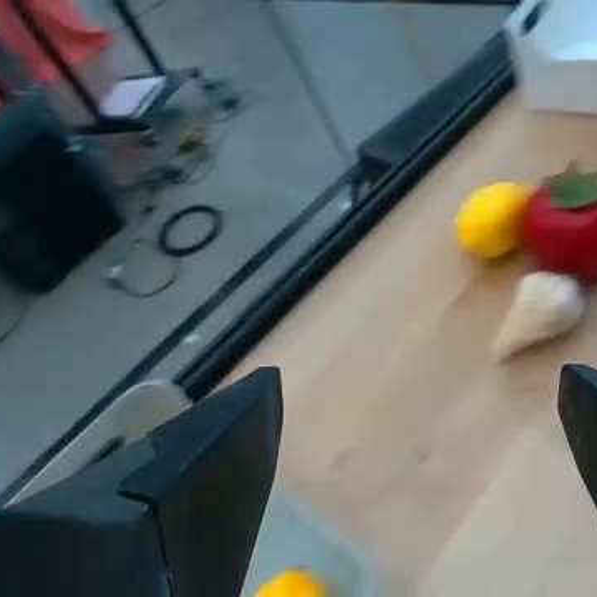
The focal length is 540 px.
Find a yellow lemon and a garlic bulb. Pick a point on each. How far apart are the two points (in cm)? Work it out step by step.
Yellow lemon: pixel (491, 209), depth ≈ 37.9 cm
Garlic bulb: pixel (548, 307), depth ≈ 32.3 cm
Offset across the image ≈ 7.2 cm
Depth offset = 37.9 - 32.3 = 5.6 cm
Total distance = √(offset across the image² + depth offset²) = √(7.2² + 5.6²) = 9.1 cm
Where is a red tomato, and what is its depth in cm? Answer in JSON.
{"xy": [576, 216], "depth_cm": 33.3}
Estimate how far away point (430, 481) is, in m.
0.308
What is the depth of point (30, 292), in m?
2.131
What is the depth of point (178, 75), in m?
2.836
